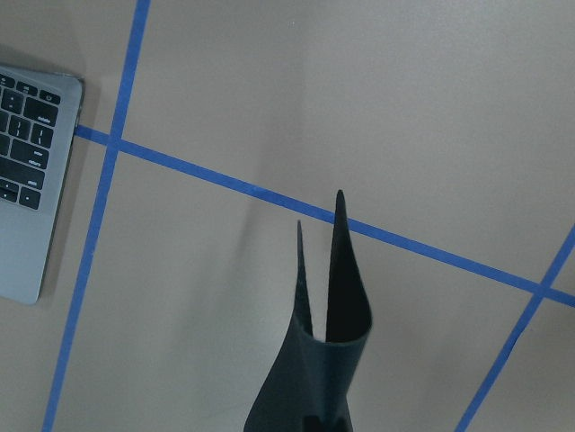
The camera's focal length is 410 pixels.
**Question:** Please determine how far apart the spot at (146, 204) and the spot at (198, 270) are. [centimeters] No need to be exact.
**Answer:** I get 7 cm.

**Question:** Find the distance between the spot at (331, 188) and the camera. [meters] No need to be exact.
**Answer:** Somewhere near 0.35 m.

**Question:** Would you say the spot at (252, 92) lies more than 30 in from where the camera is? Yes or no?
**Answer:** No

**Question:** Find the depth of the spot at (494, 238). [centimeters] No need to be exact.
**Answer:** About 36 cm.

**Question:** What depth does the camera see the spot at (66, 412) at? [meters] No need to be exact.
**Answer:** Looks like 0.43 m.

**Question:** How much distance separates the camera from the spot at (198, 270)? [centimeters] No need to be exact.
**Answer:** 38 cm, roughly.

